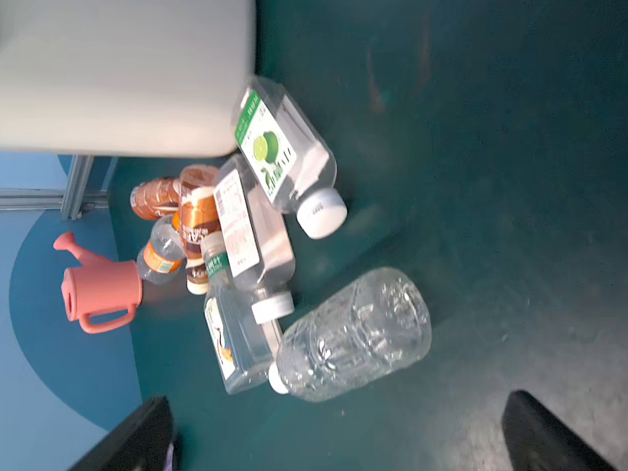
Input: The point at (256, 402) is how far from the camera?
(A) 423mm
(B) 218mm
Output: A
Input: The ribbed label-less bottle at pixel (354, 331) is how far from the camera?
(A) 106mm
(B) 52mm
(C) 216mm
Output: C
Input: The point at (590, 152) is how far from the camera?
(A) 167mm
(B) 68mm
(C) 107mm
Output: A
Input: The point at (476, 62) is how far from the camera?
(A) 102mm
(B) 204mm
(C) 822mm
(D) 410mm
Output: B
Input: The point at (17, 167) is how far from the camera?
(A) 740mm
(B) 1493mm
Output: A
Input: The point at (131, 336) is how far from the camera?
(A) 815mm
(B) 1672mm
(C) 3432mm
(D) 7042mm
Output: A
